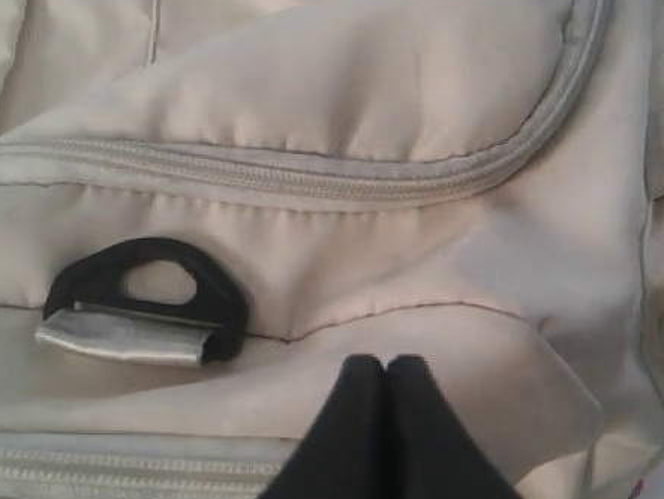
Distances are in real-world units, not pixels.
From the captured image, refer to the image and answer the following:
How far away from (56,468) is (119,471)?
13 millimetres

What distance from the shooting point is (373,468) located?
0.086 metres

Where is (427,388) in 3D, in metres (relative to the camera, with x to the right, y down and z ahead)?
(0.013, 0.019, 0.103)

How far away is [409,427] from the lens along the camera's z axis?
9.2cm

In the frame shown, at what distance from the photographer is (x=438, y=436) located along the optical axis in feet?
0.296

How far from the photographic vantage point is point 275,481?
8.2 centimetres

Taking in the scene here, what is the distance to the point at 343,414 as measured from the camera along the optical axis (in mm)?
96

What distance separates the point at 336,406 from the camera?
0.322 ft

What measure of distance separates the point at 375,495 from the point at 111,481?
93 mm

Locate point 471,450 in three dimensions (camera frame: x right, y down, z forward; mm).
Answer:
(16, 24, 87)

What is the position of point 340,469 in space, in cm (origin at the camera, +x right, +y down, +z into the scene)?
(0.1, 2.4, 8.4)

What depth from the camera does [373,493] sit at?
8.3 centimetres

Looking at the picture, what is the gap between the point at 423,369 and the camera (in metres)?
0.110

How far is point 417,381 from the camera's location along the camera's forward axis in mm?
105
